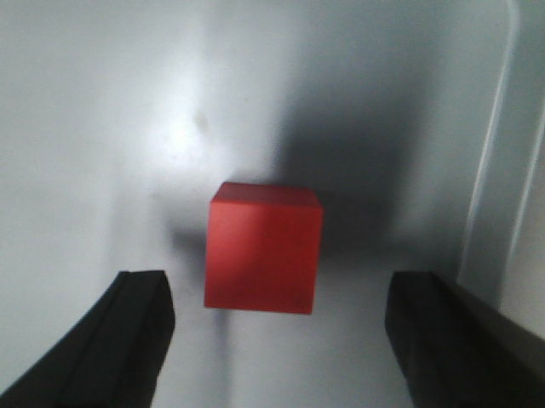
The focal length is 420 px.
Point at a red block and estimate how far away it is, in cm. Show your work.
Location: (264, 227)
Opposite edges: (207, 244), (319, 252)
Span in the image = √((319 - 207)² + (252 - 244)²) = 112 px
Actual span ≈ 3.4 cm
Distance from the camera = focal length · actual span / span in the image = 420 · 3.4 / 112 = 12.8 cm
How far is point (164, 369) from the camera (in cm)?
17.1
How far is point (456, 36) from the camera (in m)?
0.149
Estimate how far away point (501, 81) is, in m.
0.152
